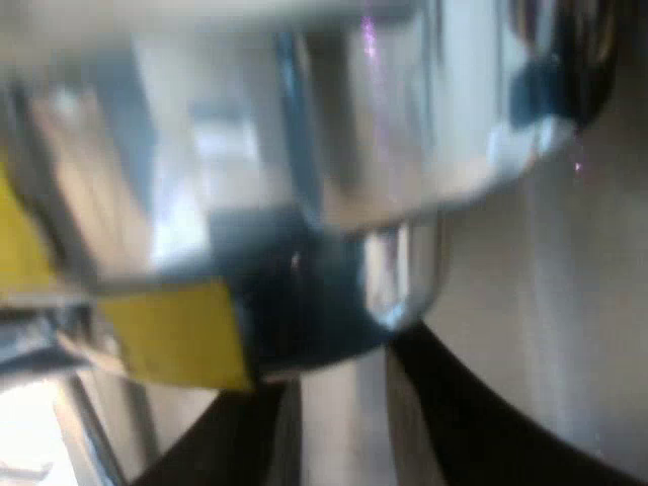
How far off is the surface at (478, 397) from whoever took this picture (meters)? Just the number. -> 0.082
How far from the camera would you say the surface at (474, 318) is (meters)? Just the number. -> 0.156
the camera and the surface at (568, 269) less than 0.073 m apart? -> no
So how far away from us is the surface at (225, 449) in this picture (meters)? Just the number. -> 0.075
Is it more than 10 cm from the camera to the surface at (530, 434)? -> no
